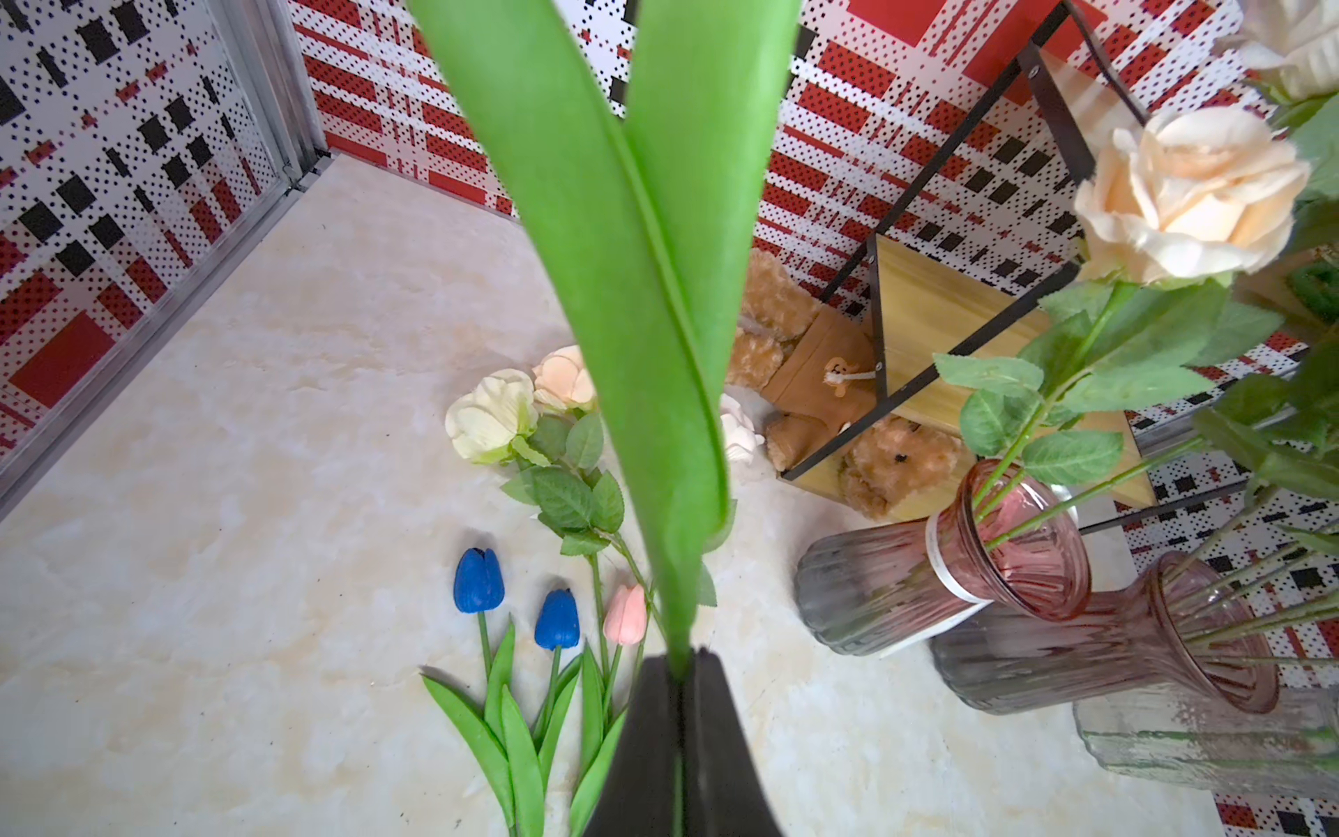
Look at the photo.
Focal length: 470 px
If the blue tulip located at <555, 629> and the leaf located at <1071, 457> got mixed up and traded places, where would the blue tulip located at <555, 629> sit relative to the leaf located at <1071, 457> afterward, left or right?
right
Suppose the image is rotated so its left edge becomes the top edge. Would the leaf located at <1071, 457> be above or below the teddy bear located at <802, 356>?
below
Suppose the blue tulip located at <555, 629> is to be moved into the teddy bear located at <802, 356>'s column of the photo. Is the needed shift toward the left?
no
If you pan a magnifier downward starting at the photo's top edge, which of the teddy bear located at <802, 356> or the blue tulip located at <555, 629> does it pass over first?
the teddy bear
